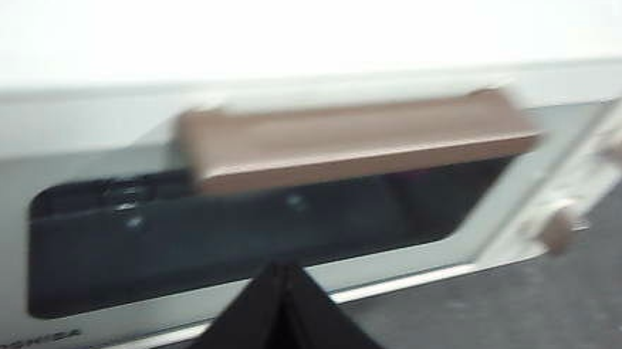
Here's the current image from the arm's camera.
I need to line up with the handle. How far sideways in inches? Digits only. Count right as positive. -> +0.9
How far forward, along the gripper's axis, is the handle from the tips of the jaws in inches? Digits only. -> 3.6
